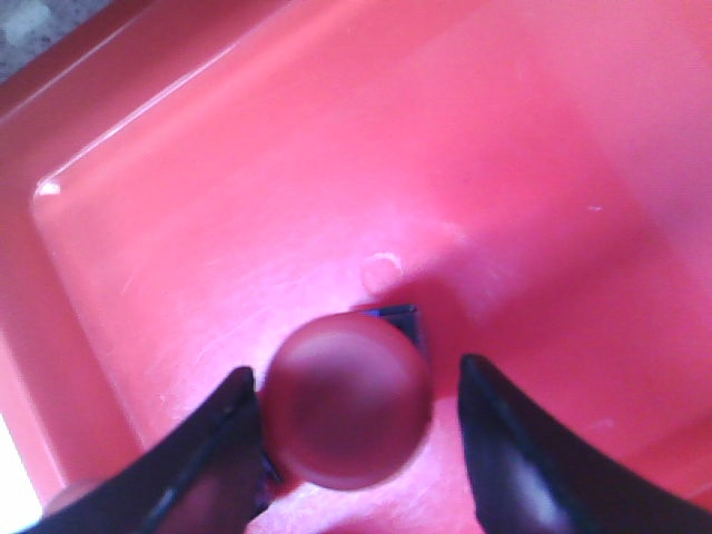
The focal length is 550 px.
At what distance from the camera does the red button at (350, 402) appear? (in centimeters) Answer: About 11.6 centimeters.
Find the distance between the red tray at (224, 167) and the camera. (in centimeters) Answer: About 21.2 centimeters.
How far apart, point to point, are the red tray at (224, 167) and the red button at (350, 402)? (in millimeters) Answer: About 126 millimeters.
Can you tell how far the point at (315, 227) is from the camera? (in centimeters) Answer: About 20.3 centimeters.
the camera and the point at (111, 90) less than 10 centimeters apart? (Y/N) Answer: N.
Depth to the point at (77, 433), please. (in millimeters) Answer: About 197 millimeters.
